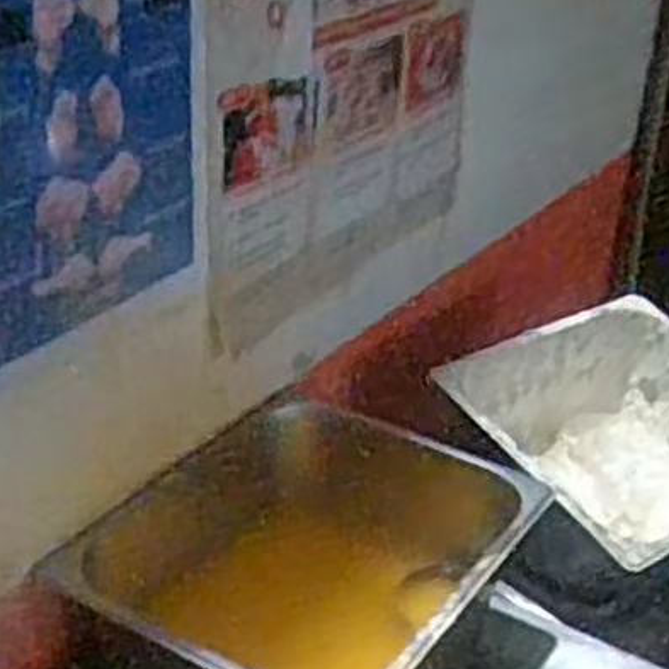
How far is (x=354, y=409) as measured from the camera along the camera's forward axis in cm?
98.2

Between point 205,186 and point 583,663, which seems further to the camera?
point 583,663

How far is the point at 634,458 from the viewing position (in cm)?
113.5

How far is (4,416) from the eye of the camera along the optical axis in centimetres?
74.2

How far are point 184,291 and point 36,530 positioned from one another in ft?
0.662

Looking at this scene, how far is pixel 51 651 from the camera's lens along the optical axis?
0.803 metres

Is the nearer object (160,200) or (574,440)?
(160,200)

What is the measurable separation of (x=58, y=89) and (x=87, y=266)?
0.403 feet

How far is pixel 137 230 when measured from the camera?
31.21 inches

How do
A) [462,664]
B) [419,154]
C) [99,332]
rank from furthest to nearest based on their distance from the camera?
1. [419,154]
2. [462,664]
3. [99,332]

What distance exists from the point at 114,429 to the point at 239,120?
24.1cm

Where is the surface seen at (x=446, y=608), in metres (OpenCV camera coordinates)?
(0.076, 0.186, 0.779)

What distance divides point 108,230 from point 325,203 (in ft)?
0.865

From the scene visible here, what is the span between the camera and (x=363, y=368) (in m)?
1.000

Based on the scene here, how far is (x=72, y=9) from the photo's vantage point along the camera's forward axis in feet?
2.243

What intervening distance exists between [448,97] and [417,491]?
390 mm

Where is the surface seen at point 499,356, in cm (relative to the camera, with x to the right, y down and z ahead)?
(15.7, 2.1, 109.8)

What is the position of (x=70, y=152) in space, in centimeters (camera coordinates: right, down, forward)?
(-16.1, -11.1, 71.4)

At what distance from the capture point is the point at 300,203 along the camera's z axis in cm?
95.1

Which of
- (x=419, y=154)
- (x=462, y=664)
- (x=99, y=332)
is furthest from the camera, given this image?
(x=419, y=154)

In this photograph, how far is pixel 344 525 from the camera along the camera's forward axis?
0.943m

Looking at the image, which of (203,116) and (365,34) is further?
(365,34)

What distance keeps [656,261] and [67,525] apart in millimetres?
1147
